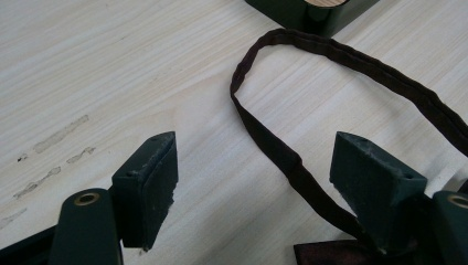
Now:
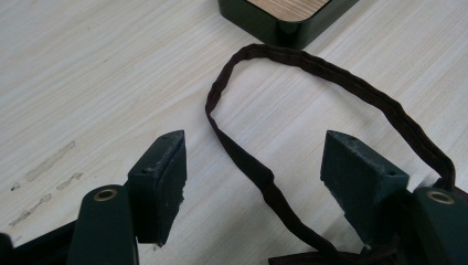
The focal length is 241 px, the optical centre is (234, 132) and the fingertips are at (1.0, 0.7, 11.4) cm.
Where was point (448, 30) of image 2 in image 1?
out of view
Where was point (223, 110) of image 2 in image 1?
[246, 92]
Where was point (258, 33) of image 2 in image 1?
[284, 19]
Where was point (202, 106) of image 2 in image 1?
[225, 87]
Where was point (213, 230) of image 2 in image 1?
[234, 213]
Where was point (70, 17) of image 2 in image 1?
out of view
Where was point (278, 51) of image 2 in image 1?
[305, 37]
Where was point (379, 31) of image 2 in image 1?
[405, 27]
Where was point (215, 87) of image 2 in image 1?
[240, 68]
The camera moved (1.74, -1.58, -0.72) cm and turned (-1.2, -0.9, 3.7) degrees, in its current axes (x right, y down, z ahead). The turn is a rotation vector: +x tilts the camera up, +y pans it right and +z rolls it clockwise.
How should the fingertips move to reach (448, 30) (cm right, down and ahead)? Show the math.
Same point in image 1: out of view, so can't triangulate
Depth by eye ≈ 18.8 cm
Right of the camera ≈ 16.9 cm
Down from the camera ≈ -8.1 cm
From the fingertips = (right, down, depth) - fingertips = (16.9, -8.1, 18.8) - (1.0, 0.7, 11.4) = (15.9, -8.8, 7.4) cm
If I closed now, would that point be between the fingertips? no
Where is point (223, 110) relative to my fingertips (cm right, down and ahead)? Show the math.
Same point in image 1: (246, 92)
Lens distortion: small
Corrected for the turn = (246, 92) rotated by (1.2, 0.9, -3.7) degrees = (247, 86)
Parallax in x = 247 - 223 = 24 px
Pixels from centre = 247 - 234 = 13 px
Depth = (focal length × move right - pixels from centre × move ahead) / parallax = (241 × 1.74 - 13 × (-0.72)) / 24 = (419.34 - (-9.36)) / 24 = 428.7 / 24 = 17.9 cm
Right of the camera = (x - centre x) × depth / focal length = (223 - 234) × 17.9 / 241 = -0.8 cm
Down from the camera = (y - centre y) × depth / focal length = (110 - 132) × 17.9 / 241 = -1.6 cm
From the fingertips = (right, down, depth) - fingertips = (-0.8, -1.6, 17.9) - (1.0, 0.7, 11.4) = (-1.8, -2.3, 6.5) cm
If I closed now, would that point be between the fingertips? no
